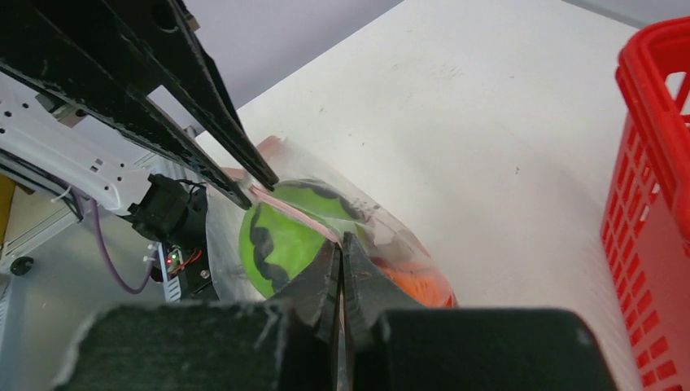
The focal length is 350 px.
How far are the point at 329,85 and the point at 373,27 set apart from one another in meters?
0.177

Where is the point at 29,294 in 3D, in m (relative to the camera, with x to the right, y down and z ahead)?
(-0.610, 0.198, 0.684)

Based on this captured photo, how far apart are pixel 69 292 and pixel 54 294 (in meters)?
0.038

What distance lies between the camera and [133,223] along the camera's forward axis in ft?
1.675

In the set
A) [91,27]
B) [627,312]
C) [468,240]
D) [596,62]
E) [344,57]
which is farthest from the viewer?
[344,57]

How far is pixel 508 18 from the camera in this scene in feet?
2.036

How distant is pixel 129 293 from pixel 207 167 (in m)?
0.567

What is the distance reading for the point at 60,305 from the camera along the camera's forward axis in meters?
0.635

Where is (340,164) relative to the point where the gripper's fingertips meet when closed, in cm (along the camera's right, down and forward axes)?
(0.1, -6.7, 42.3)

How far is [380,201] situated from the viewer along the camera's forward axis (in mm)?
508

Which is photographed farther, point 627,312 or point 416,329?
point 627,312

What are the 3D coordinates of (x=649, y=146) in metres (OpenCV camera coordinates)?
(0.178, -0.027, 0.196)

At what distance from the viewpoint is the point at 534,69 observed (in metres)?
0.539

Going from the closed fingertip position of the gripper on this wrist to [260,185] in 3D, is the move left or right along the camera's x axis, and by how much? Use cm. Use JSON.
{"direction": "left", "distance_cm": 3.7}

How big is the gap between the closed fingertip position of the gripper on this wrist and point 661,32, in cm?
24.3

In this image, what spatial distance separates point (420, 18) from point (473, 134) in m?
0.335

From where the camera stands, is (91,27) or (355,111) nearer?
(91,27)

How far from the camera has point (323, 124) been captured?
25.11 inches

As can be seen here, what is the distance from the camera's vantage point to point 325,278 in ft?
0.304

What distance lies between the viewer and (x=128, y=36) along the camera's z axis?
0.119 metres

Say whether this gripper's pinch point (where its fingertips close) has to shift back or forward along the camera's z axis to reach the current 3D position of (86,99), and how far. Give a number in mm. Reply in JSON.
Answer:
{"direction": "back", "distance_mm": 31}

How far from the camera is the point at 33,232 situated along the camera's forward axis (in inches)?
30.85

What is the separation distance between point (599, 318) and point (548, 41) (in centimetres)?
43.9

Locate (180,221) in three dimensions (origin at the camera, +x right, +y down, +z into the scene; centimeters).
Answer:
(-24.8, 4.1, 54.0)

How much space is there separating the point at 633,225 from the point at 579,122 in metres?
0.248

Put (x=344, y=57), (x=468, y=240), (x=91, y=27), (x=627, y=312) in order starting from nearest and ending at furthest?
(x=91, y=27) < (x=627, y=312) < (x=468, y=240) < (x=344, y=57)

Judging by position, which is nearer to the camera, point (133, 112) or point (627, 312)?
point (133, 112)
